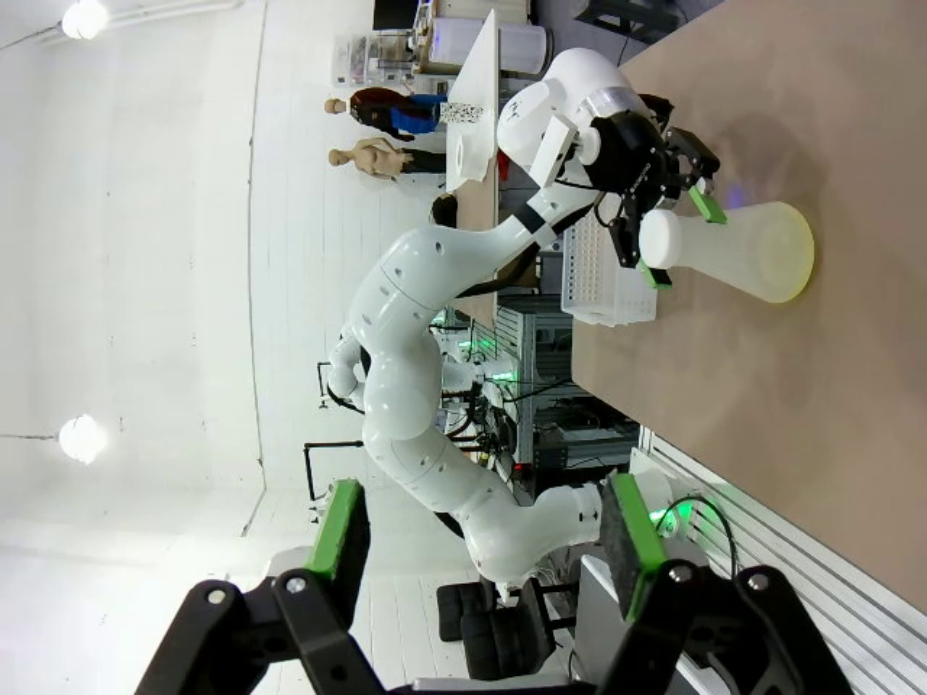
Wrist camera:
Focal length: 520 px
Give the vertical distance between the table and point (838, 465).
0.0 cm
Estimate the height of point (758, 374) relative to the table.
0.0 cm
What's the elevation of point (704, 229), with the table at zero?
13.5 cm
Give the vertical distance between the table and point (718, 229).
12.2 cm
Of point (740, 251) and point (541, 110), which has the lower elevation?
point (740, 251)
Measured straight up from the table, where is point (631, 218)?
15.5 cm
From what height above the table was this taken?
41.6 cm
